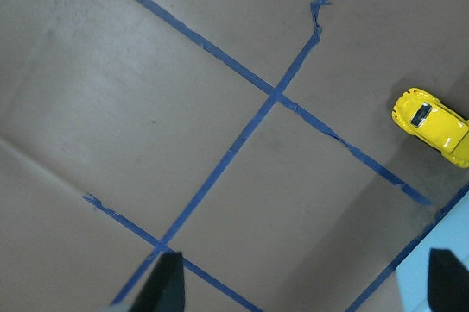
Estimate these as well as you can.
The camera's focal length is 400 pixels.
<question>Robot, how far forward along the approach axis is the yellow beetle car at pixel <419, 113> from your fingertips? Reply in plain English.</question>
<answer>Estimated 256 millimeters.</answer>
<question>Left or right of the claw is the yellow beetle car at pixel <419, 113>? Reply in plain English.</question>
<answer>The yellow beetle car at pixel <419, 113>? right.</answer>
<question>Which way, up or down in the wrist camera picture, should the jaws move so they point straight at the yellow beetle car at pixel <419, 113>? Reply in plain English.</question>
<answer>Needs to go up.</answer>
